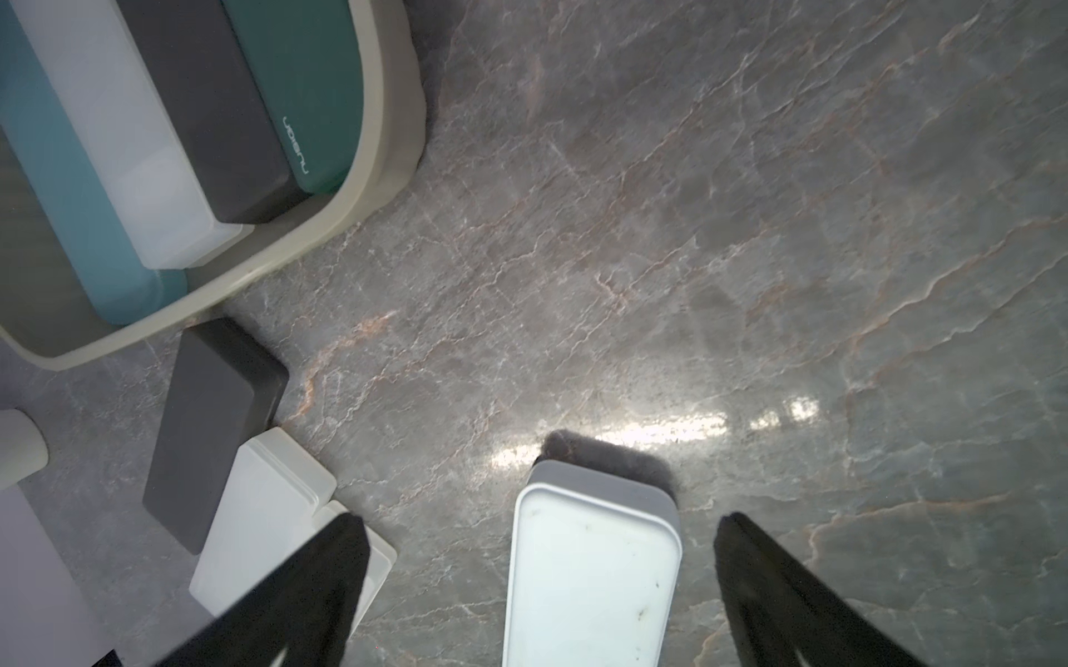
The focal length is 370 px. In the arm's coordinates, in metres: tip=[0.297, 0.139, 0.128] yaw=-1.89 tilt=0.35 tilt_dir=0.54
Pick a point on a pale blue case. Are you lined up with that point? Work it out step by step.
Pale blue case: pixel (590, 577)
Where the gripper would land: (595, 372)
Gap right in the image: about 0.005 m
Gap up in the image: about -0.097 m
Image right, in the arm's axes = (cos(yaw), sin(yaw)) = (cos(-1.89), sin(-1.89)) = (-0.314, -0.949)
Image up, in the arm's axes = (-sin(yaw), cos(yaw)) = (0.949, -0.314)
Move = gap right * image right + gap up * image up = 0.005 * (-0.314, -0.949) + (-0.097) * (0.949, -0.314) = (-0.094, 0.026) m
New position = tip + move = (0.297, 0.139) + (-0.094, 0.026) = (0.203, 0.165) m
Distance to move = sqrt((-0.094)^2 + 0.026^2) = 0.098 m
Lined up (within 0.02 m)? 0.098 >= 0.02, so no
